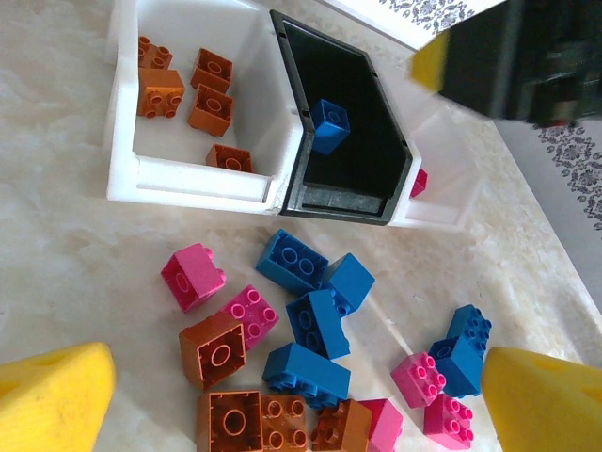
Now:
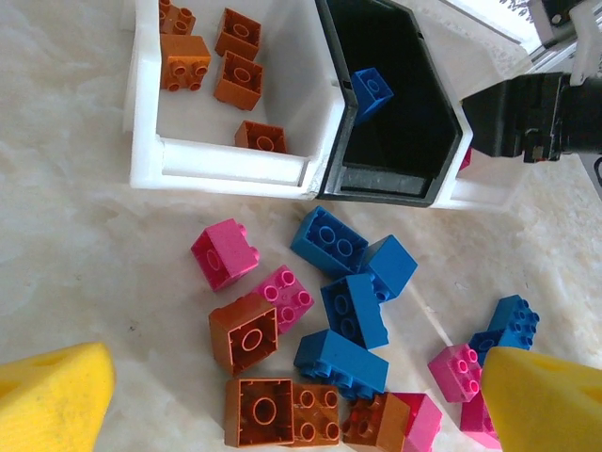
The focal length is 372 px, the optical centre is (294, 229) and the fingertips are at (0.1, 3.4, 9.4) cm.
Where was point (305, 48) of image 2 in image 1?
[269, 81]
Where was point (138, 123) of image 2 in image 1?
[116, 143]
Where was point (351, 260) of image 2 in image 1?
[313, 278]
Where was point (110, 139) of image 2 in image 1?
[81, 173]
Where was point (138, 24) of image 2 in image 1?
[120, 57]
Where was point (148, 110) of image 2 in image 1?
[125, 131]
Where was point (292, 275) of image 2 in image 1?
[257, 294]
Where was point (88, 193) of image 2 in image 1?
[61, 224]
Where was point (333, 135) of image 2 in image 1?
[293, 156]
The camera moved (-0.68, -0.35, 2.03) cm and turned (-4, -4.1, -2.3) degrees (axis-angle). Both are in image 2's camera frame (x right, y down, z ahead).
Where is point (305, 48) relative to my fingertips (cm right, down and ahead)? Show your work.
Same point in image 1: (269, 81)
Lens distortion: small
Without the rotation = (269, 81) rotated by (4, 4.1, 2.3) degrees = (302, 50)
Shift in x = 302 - 305 = -3 px, too small to triangulate
Depth ~ 27.0 cm
Right of the camera = (x - centre x) * depth / focal length = (305 - 294) * 27.0 / 372 = 0.8 cm
Down from the camera = (y - centre y) * depth / focal length = (48 - 229) * 27.0 / 372 = -13.1 cm
Offset = (right, down, depth) - fingertips = (0.8, -13.1, 27.0) - (0.1, 3.4, 9.4) = (0.7, -16.5, 17.6) cm
Between the fingers? no
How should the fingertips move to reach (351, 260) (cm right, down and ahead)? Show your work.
Same point in image 1: (313, 278)
Lens distortion: small
Without the rotation = (313, 278) rotated by (4, 4.1, 2.3) degrees = (338, 253)
Shift in x = 338 - 351 = -13 px
Pixels from centre = 338 - 294 = 44 px
Depth = (focal length * move right - pixels from centre * move ahead) / shift = (372 * (-0.68) - 44 * 2.03) / (-13) = (-252.96 - 89.32) / (-13) = -342.28 / (-13) = 26.3 cm
Right of the camera = (x - centre x) * depth / focal length = (351 - 294) * 26.3 / 372 = 4.0 cm
Down from the camera = (y - centre y) * depth / focal length = (260 - 229) * 26.3 / 372 = 2.2 cm
Offset = (right, down, depth) - fingertips = (4.0, 2.2, 26.3) - (0.1, 3.4, 9.4) = (3.9, -1.2, 16.9) cm
Between the fingers? no
